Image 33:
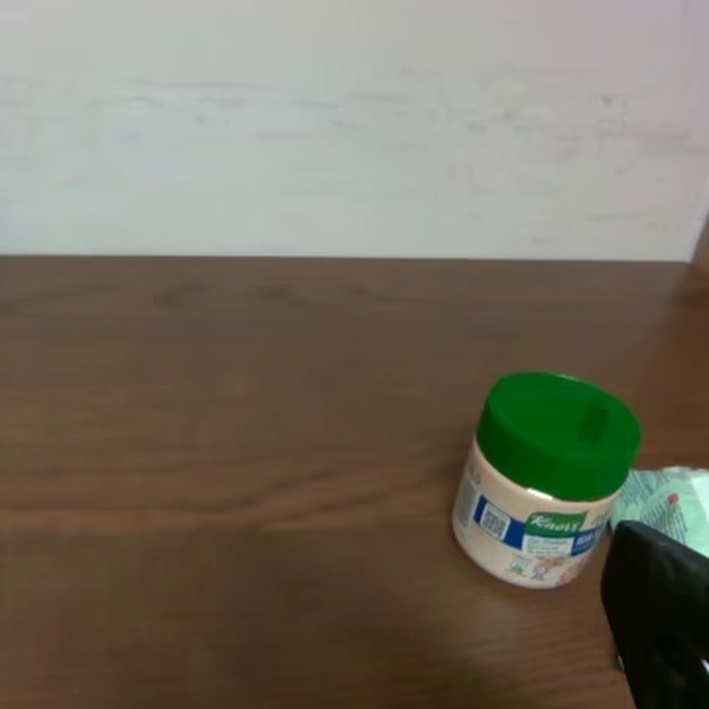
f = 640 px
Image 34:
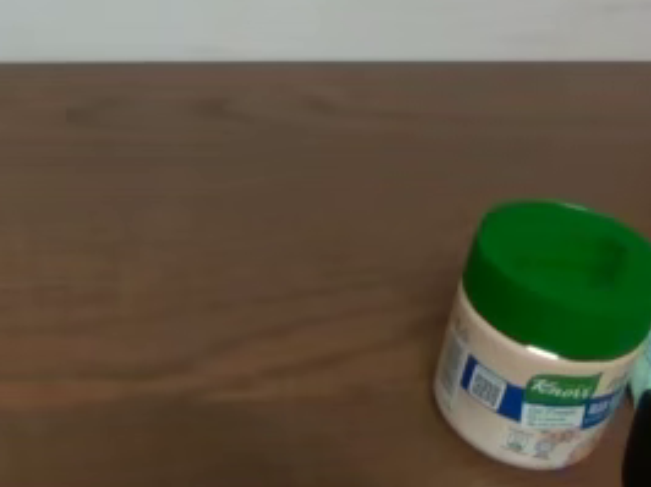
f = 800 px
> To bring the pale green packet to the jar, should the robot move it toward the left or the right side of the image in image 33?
left
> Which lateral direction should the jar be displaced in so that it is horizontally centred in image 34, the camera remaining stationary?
left
